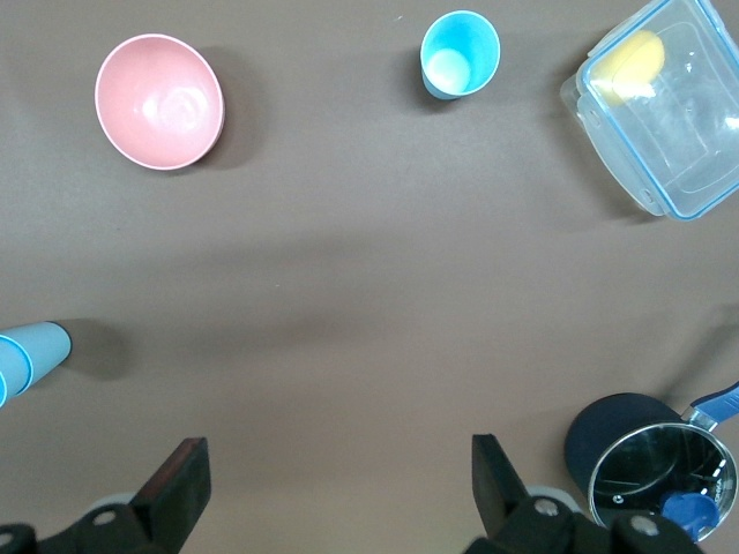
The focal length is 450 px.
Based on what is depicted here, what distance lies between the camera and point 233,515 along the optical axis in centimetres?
62.3

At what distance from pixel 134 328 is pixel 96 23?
35.9cm

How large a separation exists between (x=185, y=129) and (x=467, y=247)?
35.7cm

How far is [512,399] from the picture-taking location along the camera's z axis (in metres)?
0.585

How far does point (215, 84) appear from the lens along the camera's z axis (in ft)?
1.529

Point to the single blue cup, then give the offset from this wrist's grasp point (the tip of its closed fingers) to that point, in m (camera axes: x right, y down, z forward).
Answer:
(458, 54), offset (0.107, -0.309, 0.330)

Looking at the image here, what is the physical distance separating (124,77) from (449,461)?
0.607 metres

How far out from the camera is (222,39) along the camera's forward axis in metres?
0.501

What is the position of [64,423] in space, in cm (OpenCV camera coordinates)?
(-41.5, 19.4, 59.6)

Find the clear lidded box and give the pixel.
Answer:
(663,110)

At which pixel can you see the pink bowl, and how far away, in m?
(159, 103), 0.501 m

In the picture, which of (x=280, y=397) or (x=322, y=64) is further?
(x=280, y=397)

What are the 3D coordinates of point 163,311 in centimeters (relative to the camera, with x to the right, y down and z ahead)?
(-26.5, 4.1, 56.5)

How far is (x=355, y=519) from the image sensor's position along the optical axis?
624 millimetres

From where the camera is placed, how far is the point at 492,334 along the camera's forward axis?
56.7cm

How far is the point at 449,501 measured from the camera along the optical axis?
61.6 cm

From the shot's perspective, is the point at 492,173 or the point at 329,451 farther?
the point at 329,451

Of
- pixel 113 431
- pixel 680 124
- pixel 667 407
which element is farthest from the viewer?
pixel 113 431

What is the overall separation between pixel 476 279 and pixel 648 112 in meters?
0.255

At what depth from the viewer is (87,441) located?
60.1 centimetres
